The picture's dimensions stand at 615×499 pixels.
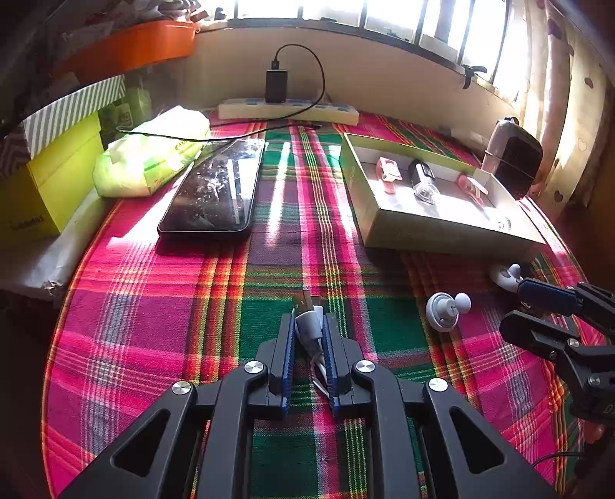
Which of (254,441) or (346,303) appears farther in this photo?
(346,303)

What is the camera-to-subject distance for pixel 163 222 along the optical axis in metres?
0.156

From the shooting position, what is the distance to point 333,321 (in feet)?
0.361

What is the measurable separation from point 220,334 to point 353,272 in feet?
0.304

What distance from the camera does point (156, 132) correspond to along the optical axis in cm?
18.4

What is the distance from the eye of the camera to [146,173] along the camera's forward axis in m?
0.169

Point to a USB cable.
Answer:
[308, 322]

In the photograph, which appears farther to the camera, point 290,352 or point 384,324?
point 384,324

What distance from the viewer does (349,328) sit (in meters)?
0.132

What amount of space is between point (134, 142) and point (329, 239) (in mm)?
212

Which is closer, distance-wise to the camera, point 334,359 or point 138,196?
point 334,359

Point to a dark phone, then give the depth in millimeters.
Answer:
(215, 192), 183 millimeters

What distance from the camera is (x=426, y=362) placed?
120 millimetres

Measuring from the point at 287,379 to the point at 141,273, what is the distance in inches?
5.11

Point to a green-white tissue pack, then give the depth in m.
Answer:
(154,157), 0.174 m

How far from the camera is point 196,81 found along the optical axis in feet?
1.226

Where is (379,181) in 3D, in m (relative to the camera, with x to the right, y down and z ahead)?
(0.078, -0.085, 0.235)

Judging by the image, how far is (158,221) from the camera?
0.170 meters

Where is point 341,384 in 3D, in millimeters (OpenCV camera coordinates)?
(12, 42, 73)

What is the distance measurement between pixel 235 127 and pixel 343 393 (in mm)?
383
